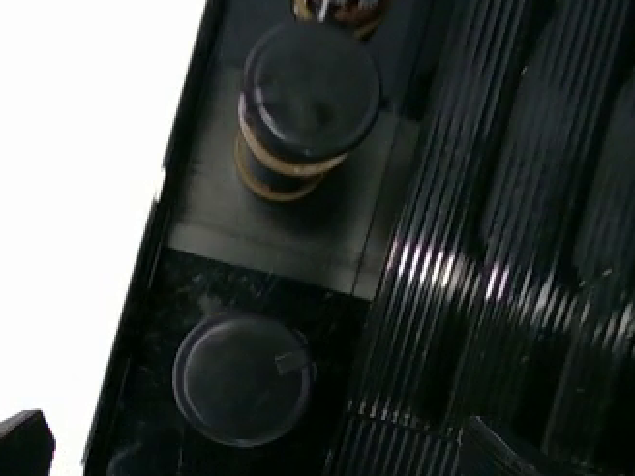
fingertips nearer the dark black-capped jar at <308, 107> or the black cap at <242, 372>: black cap
